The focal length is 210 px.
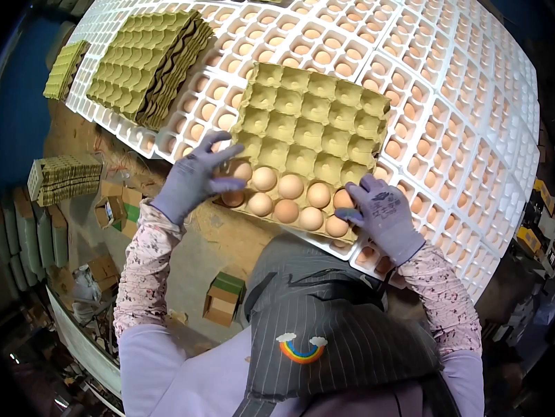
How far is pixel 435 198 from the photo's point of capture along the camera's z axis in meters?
0.412

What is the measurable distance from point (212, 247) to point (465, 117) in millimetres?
1543

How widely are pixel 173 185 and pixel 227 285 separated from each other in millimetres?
1253

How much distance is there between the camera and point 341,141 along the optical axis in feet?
1.198

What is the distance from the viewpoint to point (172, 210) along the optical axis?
0.278 m

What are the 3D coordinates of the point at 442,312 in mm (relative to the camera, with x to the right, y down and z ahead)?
(260, 168, 232)

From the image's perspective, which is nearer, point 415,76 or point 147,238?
point 147,238

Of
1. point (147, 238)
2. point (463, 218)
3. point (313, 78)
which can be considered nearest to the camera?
point (147, 238)

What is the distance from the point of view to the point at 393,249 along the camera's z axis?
0.885 ft

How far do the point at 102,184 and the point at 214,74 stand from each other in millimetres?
1215

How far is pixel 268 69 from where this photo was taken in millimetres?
354

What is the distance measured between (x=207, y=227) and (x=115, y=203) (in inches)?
25.89

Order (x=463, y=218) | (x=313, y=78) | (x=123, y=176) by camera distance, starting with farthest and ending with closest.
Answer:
(x=123, y=176)
(x=463, y=218)
(x=313, y=78)

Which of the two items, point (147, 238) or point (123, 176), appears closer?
point (147, 238)

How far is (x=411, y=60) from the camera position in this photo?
36.8 cm

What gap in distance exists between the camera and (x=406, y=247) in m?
0.265

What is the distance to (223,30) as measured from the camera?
39.9 cm

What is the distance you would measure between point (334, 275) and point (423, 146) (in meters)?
0.387

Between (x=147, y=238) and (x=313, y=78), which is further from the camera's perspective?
(x=313, y=78)

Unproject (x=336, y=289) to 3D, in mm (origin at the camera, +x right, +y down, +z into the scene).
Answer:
(106, 148, 358)

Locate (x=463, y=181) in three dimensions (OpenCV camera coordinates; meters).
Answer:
(0.477, -0.068, 0.390)

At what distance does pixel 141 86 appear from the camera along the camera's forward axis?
314 mm

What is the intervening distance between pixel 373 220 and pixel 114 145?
6.991ft
